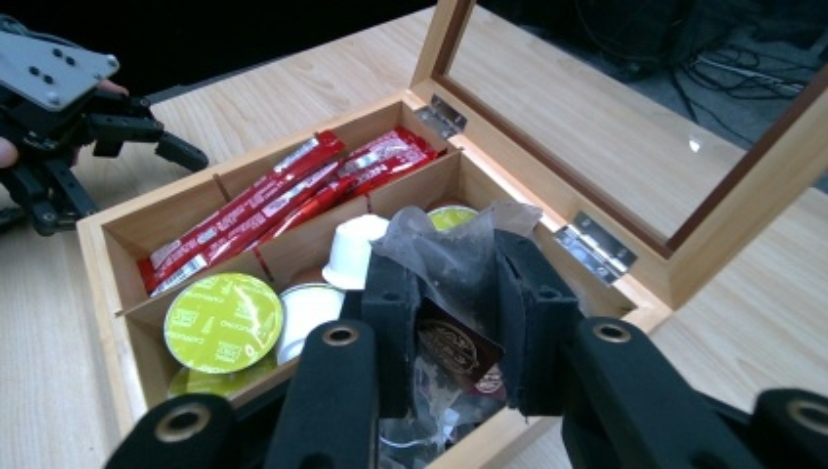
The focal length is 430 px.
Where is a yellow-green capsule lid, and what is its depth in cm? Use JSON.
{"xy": [225, 315], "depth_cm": 20.6}
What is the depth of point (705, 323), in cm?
27.1
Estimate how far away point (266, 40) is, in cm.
129.0
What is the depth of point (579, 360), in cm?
6.7
